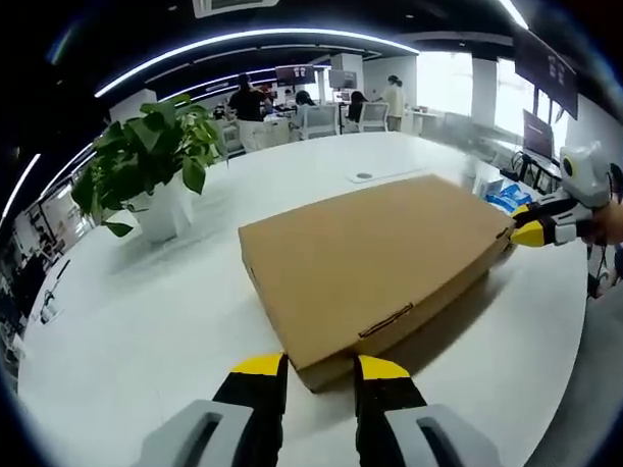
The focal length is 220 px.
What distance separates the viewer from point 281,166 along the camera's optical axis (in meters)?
0.67

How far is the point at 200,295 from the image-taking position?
0.26m

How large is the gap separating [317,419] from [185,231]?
0.43 meters

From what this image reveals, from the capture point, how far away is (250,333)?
0.21 metres

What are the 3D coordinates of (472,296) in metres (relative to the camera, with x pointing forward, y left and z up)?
(0.206, -0.203, -0.074)

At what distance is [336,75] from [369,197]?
3.68 meters

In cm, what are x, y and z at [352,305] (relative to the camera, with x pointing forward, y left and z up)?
(12.0, -2.4, -4.2)

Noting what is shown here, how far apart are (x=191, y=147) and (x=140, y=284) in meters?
0.28

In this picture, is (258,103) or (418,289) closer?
(418,289)

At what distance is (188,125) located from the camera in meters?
0.36

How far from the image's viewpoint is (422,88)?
11.935 ft

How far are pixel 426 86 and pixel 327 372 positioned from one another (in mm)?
5528

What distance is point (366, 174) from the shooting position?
21.24 inches

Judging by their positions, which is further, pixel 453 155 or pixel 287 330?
pixel 453 155

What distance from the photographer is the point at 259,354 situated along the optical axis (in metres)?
0.19

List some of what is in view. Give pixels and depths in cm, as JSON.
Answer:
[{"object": "potted green plant", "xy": [154, 159], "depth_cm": 27.9}, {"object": "flat brown cardboard shoe box", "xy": [378, 251], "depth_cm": 15.7}, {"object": "white round table", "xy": [159, 327], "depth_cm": 22.0}]

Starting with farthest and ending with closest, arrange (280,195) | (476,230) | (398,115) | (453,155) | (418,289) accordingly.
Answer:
(398,115) > (453,155) > (280,195) > (476,230) > (418,289)

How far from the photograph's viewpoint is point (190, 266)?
317 millimetres
